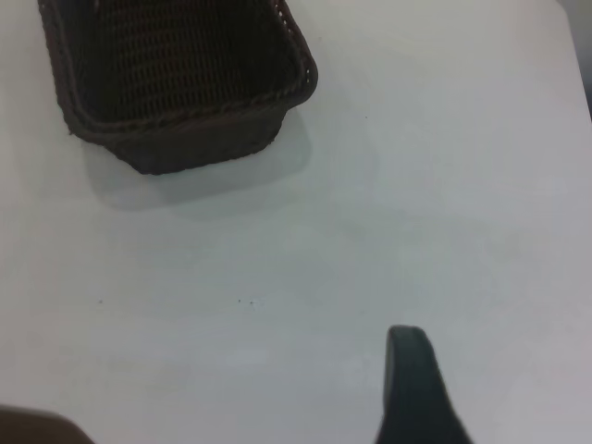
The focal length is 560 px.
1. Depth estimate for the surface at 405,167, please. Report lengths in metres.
about 0.538 m
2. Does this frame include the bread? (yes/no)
no
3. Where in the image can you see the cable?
There isn't a cable in this view.
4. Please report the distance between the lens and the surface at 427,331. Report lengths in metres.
about 0.454 m
